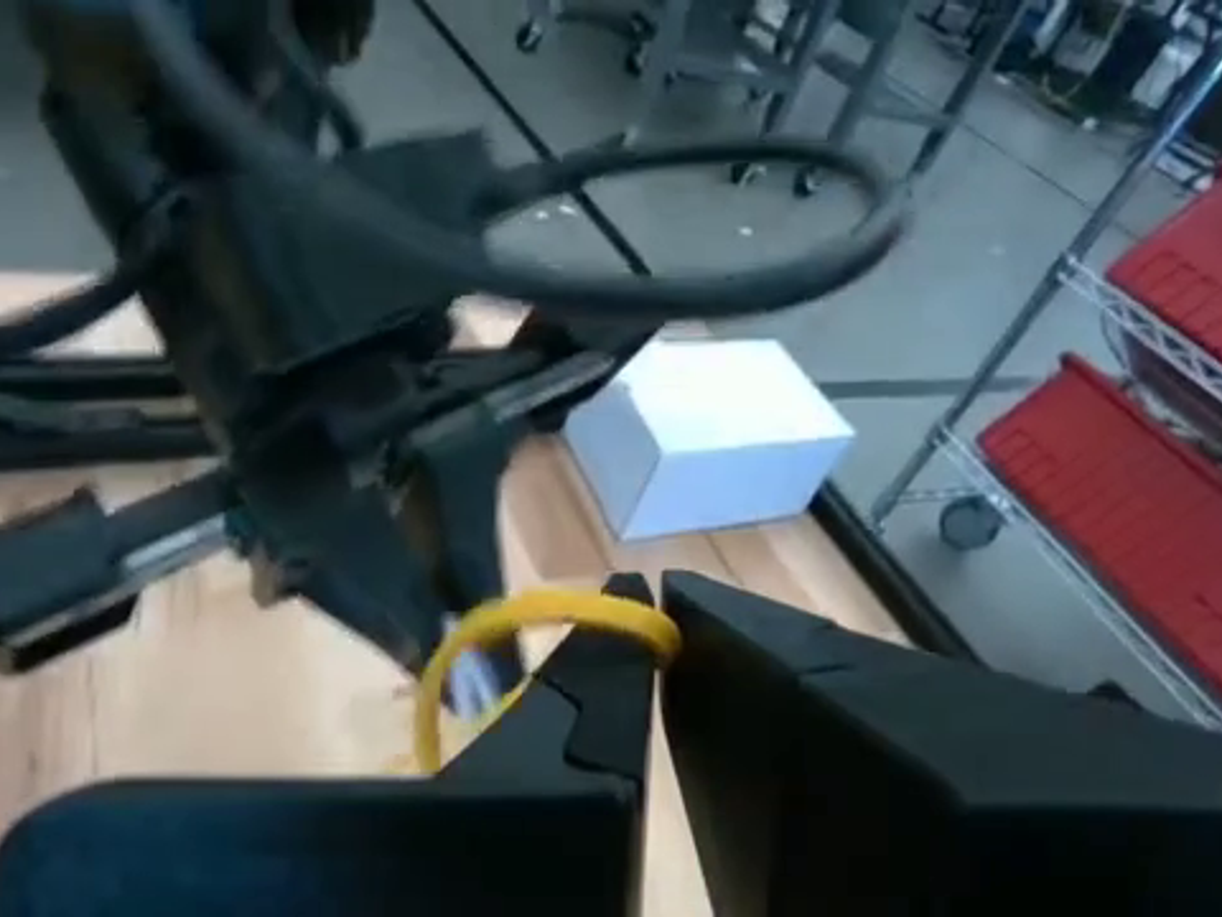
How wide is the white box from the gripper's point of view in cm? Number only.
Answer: 12.7
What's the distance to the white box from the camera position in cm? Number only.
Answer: 49.8
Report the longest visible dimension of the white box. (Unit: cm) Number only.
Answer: 18.0
